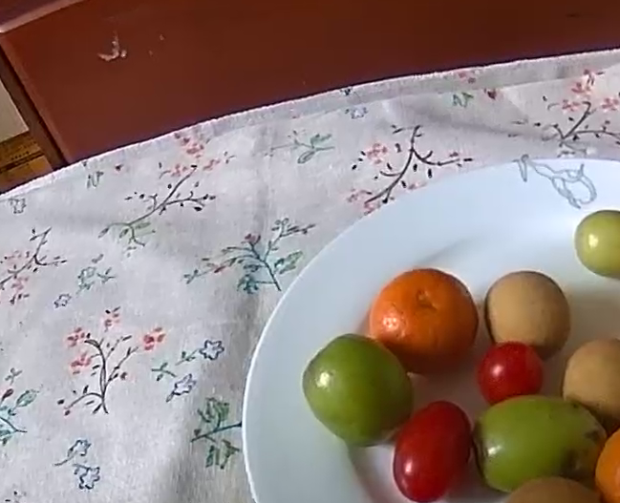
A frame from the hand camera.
Operator: the depth at the spot at pixel (170,160)?
Robot: approx. 14.8 inches
Operator: Which would the camera see as farther away: the spot at pixel (163,31) or the spot at pixel (398,488)?
Robot: the spot at pixel (163,31)
Operator: So how far away from us is the spot at pixel (603,366) in this picture?
Robot: approx. 7.2 inches
Operator: Could you estimate how far the spot at pixel (61,420) is from the camera?
Robot: approx. 10.3 inches
Operator: please estimate depth for the spot at pixel (328,402)
Robot: approx. 7.8 inches
